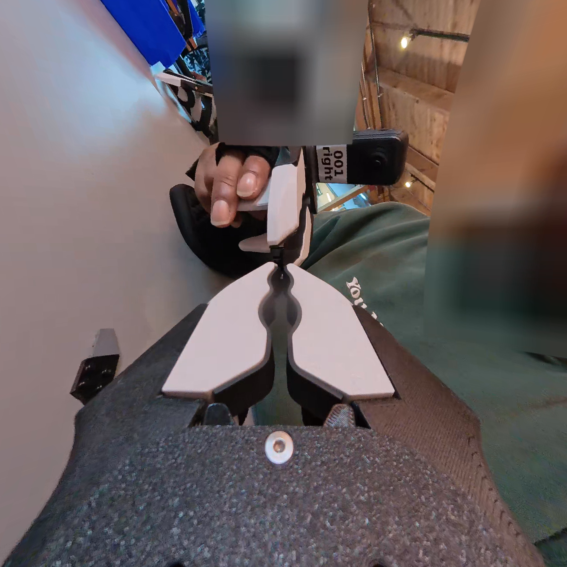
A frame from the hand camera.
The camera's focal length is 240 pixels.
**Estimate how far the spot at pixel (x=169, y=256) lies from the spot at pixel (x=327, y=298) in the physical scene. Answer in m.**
0.189 meters

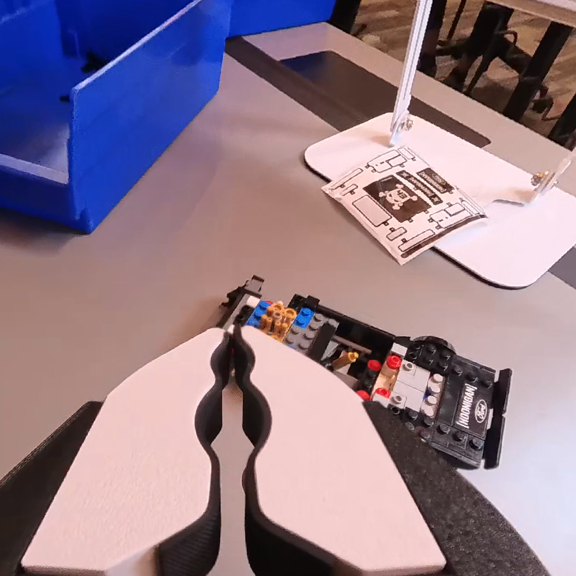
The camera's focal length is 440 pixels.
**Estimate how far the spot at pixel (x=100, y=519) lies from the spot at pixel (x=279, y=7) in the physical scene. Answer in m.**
0.698 meters

